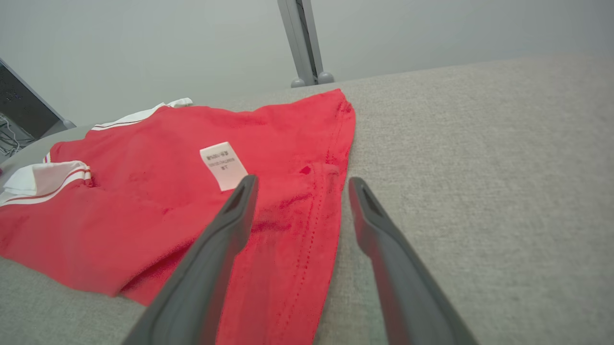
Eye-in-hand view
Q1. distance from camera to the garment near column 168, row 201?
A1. ~18.9 centimeters

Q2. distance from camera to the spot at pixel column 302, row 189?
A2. ~14.6 centimeters

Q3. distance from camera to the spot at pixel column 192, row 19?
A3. ~52.4 centimeters

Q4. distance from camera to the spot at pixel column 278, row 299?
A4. ~11.3 centimeters

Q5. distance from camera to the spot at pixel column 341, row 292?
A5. ~11.9 centimeters

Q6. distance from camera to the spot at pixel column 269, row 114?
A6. ~25.1 centimeters

